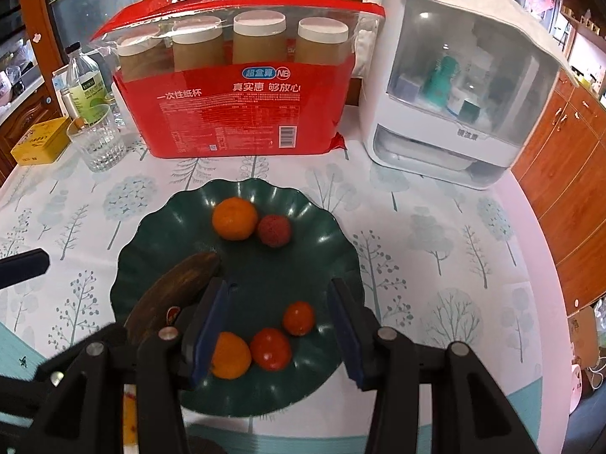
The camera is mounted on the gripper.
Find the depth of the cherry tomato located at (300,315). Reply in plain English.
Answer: From the look of it, the cherry tomato located at (300,315) is 20.3 cm from the camera.
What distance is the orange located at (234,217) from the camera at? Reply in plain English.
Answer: The depth of the orange located at (234,217) is 24.9 cm.
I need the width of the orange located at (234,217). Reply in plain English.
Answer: The estimated width of the orange located at (234,217) is 4.6 cm.
